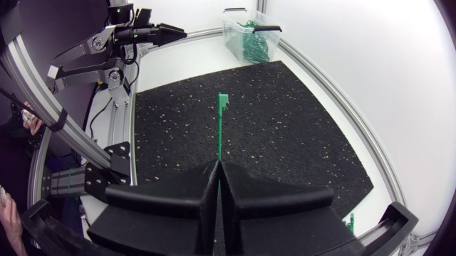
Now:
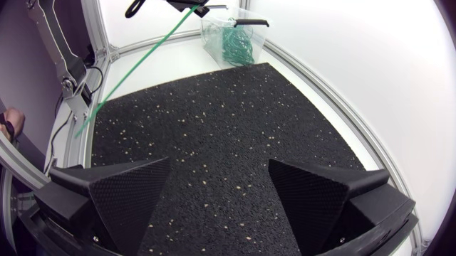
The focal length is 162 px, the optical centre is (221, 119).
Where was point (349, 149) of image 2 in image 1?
[343, 137]
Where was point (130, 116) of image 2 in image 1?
[167, 104]
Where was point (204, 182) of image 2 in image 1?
[228, 152]
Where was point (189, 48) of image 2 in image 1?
[212, 45]
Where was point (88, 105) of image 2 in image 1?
[128, 94]
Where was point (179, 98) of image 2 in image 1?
[207, 89]
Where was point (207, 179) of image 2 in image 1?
[230, 150]
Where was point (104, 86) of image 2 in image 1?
[138, 78]
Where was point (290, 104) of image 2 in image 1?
[296, 97]
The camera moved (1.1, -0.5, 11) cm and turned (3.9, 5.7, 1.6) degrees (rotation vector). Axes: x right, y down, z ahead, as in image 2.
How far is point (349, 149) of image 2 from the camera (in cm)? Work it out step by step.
Same point in image 1: (343, 137)
Lens distortion: too large to triangulate
Estimated depth: about 30.9 cm
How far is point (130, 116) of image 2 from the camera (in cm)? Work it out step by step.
Same point in image 1: (167, 104)
Lens distortion: too large to triangulate
Estimated depth: about 35.8 cm
